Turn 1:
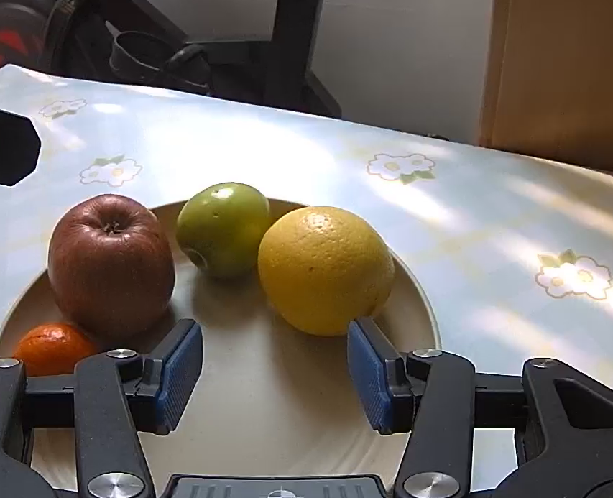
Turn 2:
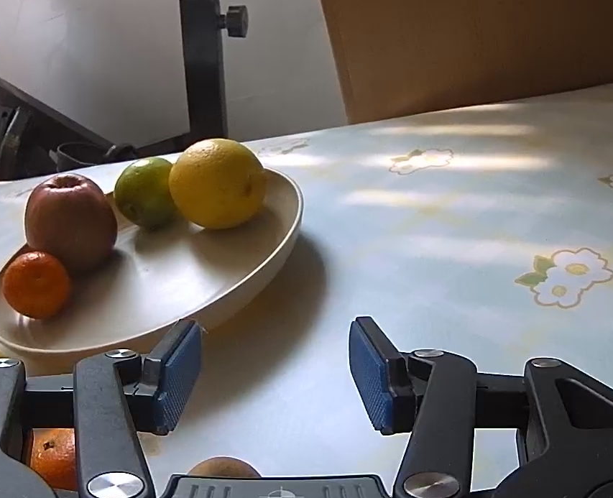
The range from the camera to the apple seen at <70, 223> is 30 cm.
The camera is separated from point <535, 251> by 24 cm.
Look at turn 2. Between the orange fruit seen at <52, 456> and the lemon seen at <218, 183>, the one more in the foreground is the orange fruit.
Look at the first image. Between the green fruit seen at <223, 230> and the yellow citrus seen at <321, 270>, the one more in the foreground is the yellow citrus.
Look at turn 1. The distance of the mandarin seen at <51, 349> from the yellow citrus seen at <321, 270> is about 12 cm.
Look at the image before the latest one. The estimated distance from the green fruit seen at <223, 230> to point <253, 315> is 4 cm.
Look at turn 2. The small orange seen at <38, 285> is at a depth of 27 cm.
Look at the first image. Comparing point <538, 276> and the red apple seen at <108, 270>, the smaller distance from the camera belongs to the red apple seen at <108, 270>.
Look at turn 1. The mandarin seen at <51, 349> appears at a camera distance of 20 cm.
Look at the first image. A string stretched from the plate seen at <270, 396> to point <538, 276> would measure 15 cm.
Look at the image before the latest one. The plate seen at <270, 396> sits 22 cm from the camera.
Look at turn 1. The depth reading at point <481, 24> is 88 cm.
